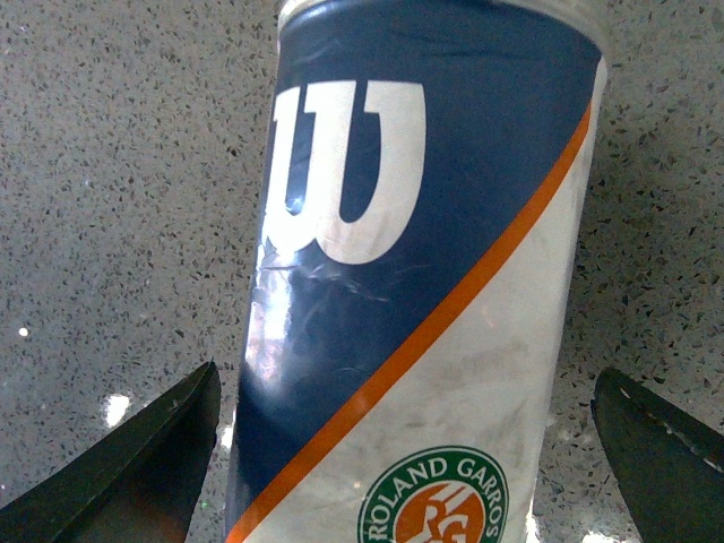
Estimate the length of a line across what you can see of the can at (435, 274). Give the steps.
Real size ≈ 5.8 cm
Opposite edges: (257, 254), (567, 289)
Size in the image = √((567 - 257)² + (289 - 254)²) = 312 px
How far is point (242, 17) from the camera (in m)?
0.165
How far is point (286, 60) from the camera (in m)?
0.081
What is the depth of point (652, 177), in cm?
12.4
